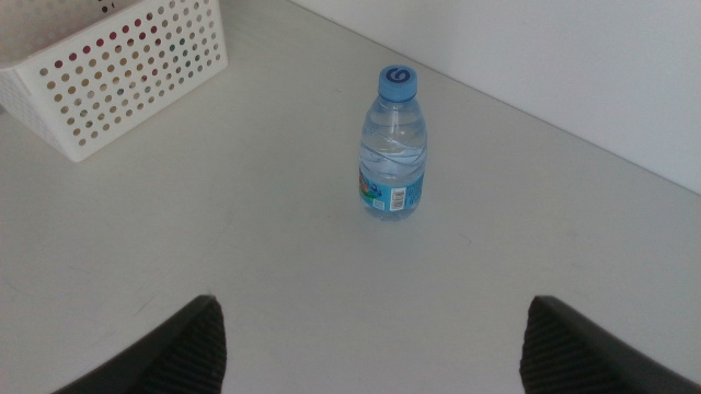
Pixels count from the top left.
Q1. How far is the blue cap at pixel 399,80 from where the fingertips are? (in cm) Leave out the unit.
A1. 31.7

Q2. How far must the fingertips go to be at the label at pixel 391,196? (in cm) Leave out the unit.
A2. 36.1

